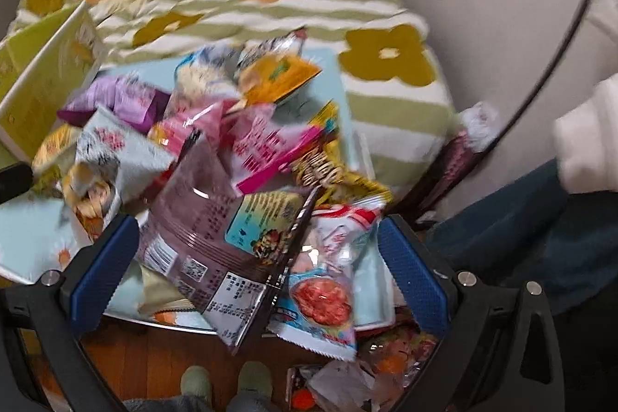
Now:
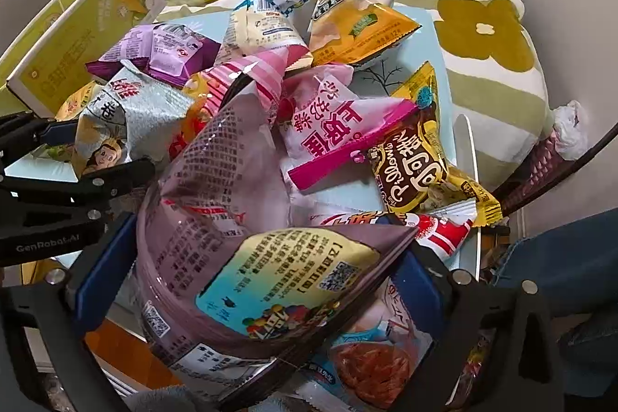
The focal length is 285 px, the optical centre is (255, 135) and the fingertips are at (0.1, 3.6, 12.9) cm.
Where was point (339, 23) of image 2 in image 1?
[260, 72]
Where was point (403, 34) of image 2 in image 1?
[309, 77]
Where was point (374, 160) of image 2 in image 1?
[295, 171]
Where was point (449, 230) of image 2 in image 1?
[362, 213]
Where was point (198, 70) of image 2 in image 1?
[156, 117]
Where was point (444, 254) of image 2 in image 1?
[361, 229]
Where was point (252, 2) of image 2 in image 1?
[194, 59]
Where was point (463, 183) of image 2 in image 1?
[357, 179]
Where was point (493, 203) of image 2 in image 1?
[382, 191]
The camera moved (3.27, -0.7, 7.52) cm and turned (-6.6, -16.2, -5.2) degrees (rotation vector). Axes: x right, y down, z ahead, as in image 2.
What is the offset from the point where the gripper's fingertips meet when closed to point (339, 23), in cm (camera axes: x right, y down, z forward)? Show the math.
In image 1: (260, 72)
Lens distortion: too large to triangulate
Depth by eye ≈ 23.1 cm
Right of the camera ≈ 7.4 cm
Down from the camera ≈ -9.9 cm
Offset = (right, down, depth) - fingertips = (7.4, -9.9, 23.1) - (0.1, 3.6, 12.9) = (7.3, -13.5, 10.2) cm
Between the fingers? no
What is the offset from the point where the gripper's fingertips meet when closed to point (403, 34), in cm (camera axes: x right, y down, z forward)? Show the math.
In image 1: (309, 77)
Lens distortion: too large to triangulate
Depth by eye ≈ 19.7 cm
Right of the camera ≈ 12.0 cm
Down from the camera ≈ -8.1 cm
Offset = (right, down, depth) - fingertips = (12.0, -8.1, 19.7) - (0.1, 3.6, 12.9) = (11.9, -11.7, 6.8) cm
Between the fingers? no
